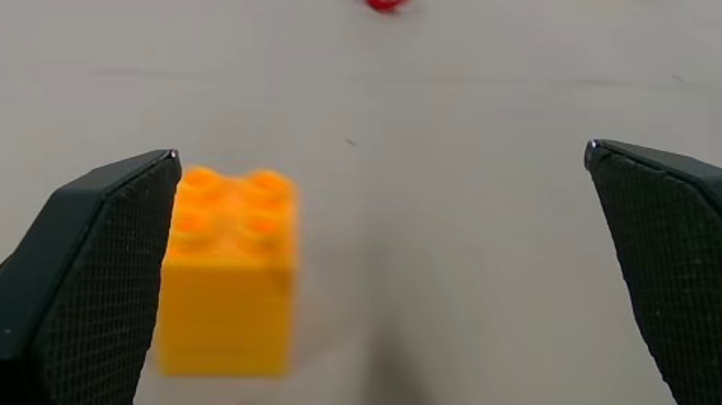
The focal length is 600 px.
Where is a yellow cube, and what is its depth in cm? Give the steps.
Pixel: (237, 295)
Opposite edges: (220, 376), (235, 178)
Size in pixels = √((235 − 220)² + (376 − 178)²) = 199 px
True size ≈ 4.7 cm
Distance from the camera = focal length × true size ÷ size in pixels = 600 × 4.7 ÷ 199 = 14.2 cm
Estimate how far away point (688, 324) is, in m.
0.075
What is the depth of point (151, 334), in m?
0.082
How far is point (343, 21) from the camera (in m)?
0.347
